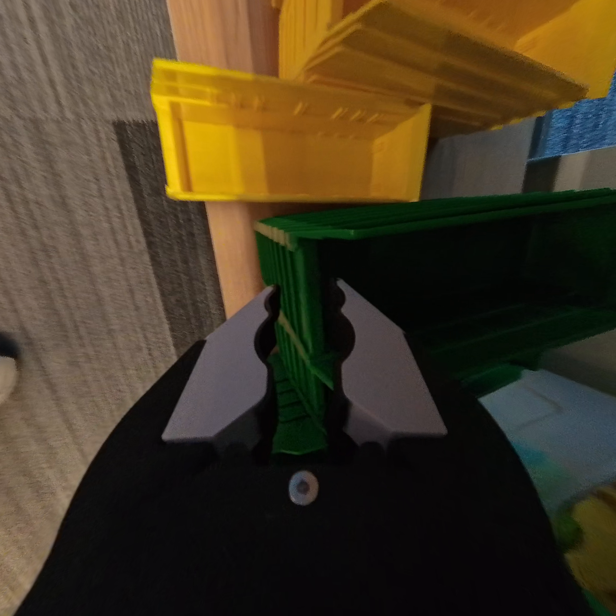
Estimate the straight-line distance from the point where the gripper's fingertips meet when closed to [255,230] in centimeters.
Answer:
25.3

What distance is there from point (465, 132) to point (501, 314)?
0.313 meters

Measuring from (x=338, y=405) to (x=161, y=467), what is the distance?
46 mm

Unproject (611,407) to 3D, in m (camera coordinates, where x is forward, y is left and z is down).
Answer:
(0.396, -0.464, 0.153)

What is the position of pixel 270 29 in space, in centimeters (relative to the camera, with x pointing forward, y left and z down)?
(32.9, 4.7, -35.4)

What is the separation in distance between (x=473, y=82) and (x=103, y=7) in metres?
0.476

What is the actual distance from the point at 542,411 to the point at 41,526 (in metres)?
0.968

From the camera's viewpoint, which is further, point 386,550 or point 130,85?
point 130,85

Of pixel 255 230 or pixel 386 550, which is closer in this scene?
pixel 386 550

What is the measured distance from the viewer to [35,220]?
0.386 m

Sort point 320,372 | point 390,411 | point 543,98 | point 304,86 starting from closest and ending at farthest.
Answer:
point 390,411 → point 320,372 → point 304,86 → point 543,98

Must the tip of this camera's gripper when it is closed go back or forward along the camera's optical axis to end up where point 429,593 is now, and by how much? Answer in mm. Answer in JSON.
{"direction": "back", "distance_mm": 115}

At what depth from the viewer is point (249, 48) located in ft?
1.076

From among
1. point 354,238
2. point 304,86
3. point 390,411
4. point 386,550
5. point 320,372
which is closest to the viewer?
point 386,550

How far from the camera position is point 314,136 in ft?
1.168

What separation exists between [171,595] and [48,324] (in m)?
0.569

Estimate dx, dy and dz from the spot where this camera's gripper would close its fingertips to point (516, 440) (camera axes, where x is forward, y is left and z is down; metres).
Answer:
(0.204, -0.290, 0.196)

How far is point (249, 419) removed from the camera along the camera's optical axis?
0.068 m

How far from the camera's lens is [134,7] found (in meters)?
0.351

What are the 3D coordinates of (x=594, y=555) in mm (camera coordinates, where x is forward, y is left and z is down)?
(367, -407, 352)

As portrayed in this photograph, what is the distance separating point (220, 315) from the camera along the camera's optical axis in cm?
51.4

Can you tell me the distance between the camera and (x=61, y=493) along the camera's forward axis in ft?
1.722

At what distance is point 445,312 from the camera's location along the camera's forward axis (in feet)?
0.816

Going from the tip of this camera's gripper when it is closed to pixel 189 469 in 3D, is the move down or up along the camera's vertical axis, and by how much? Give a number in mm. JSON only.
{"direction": "down", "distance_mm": 48}

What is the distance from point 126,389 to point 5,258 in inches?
10.97

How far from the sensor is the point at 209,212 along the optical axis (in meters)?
0.371

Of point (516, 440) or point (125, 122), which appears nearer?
point (516, 440)
